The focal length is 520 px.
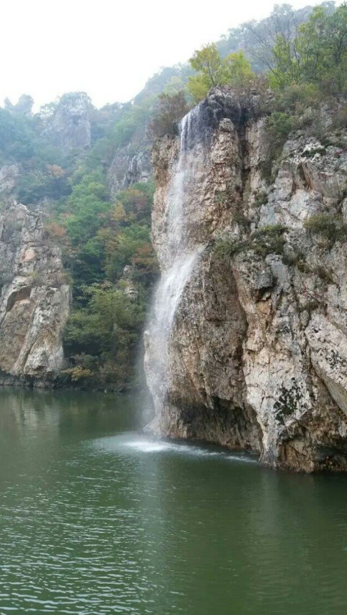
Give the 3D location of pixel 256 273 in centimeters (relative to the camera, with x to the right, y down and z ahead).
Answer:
(265, -108, 1648)

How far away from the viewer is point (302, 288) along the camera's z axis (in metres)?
15.5

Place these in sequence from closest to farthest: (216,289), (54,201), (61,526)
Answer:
1. (61,526)
2. (216,289)
3. (54,201)

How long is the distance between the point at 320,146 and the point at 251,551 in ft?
42.6

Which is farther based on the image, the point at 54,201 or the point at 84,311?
the point at 54,201

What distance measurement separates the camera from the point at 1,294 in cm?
4807

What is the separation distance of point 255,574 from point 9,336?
1522 inches

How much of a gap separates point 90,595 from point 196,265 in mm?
13518

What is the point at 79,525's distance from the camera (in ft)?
36.6

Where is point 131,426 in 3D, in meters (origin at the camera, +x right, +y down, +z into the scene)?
(-2.00, 5.75, 24.83)

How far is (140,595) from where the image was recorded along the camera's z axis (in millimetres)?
8120

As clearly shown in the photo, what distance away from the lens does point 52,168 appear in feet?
254

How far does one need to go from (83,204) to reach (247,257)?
44.4m

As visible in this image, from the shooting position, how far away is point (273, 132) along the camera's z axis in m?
20.0

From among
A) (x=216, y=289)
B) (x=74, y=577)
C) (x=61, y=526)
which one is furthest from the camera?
(x=216, y=289)

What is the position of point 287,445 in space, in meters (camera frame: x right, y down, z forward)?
(3.40, 4.11, 15.35)

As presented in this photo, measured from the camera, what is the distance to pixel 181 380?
2081 centimetres

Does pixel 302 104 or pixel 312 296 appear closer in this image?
pixel 312 296

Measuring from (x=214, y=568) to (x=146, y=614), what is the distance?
5.82 feet

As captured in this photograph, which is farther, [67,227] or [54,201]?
[54,201]

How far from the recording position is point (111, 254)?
47.3 meters

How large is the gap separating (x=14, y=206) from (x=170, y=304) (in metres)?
36.1

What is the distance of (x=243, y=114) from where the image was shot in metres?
21.4
